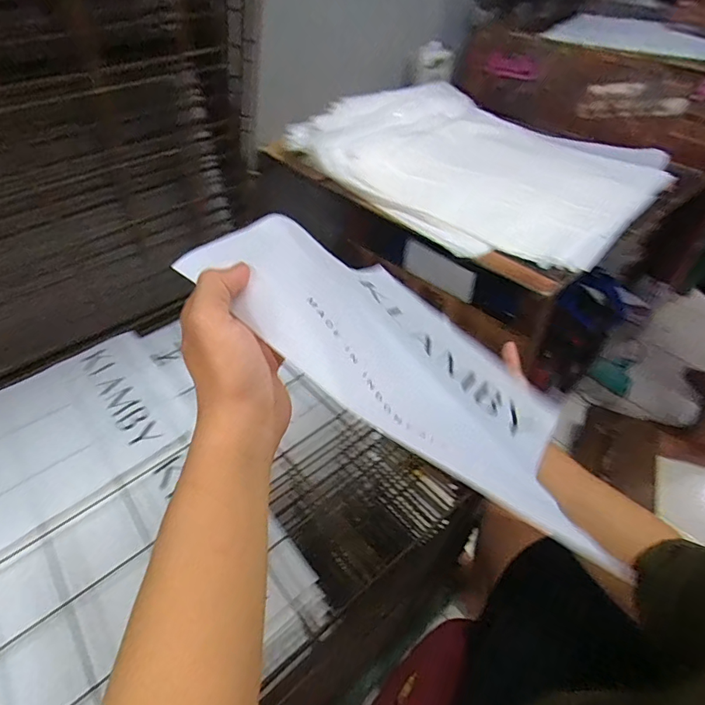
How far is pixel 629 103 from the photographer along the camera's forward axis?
869 millimetres

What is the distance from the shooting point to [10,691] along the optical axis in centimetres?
45.4

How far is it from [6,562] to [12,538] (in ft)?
0.091

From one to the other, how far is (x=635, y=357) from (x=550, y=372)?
52.1 centimetres

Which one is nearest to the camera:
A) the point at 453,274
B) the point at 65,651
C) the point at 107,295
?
the point at 65,651

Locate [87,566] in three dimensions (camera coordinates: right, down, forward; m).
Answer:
(-0.322, 0.259, 0.535)

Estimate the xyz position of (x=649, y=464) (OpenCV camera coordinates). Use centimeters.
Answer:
(83.1, 31.3, 127.5)

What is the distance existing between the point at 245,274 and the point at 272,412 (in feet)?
0.284

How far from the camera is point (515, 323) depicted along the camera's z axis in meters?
1.164

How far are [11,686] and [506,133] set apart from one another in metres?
1.138

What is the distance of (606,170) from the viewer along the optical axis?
0.825 meters

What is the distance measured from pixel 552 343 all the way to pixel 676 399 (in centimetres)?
56.3

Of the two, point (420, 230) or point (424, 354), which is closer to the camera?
point (424, 354)

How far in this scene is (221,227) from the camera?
2.941 ft

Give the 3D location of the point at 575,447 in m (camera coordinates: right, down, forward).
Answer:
(0.612, 0.261, 1.248)

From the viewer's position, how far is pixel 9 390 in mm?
741

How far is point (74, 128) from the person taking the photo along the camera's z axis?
0.561 m

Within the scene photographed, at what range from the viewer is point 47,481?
608mm

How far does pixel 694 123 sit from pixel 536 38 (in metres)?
0.339

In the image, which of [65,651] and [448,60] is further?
[448,60]

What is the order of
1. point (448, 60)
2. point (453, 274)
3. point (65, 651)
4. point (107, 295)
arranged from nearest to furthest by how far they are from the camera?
point (65, 651)
point (107, 295)
point (453, 274)
point (448, 60)

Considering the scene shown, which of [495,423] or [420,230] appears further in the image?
[420,230]

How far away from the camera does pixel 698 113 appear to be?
822 millimetres
